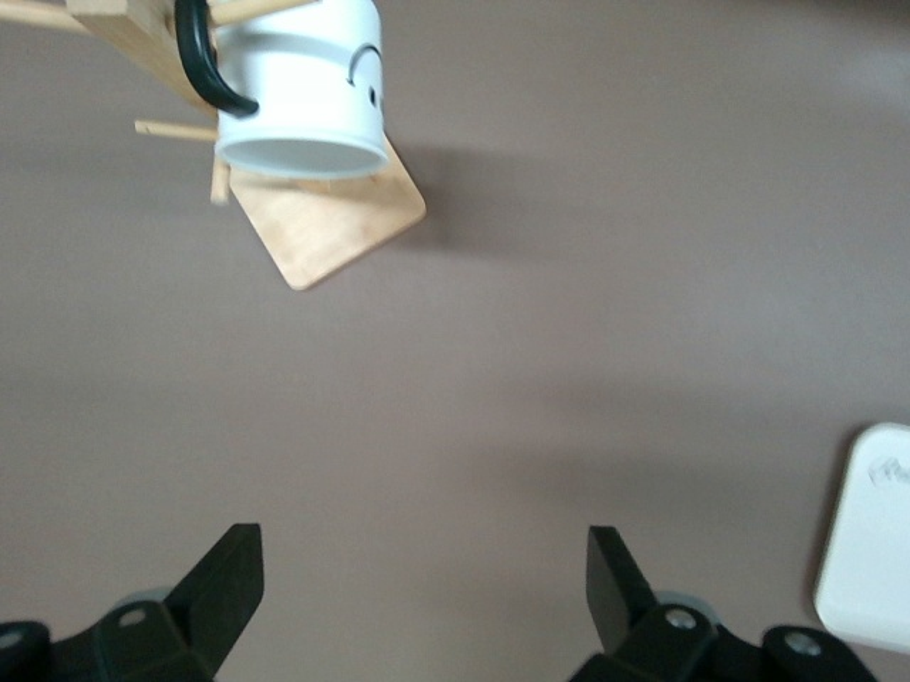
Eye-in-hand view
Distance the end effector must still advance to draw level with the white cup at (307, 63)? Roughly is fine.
Roughly 0.12 m
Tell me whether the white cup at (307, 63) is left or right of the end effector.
Left
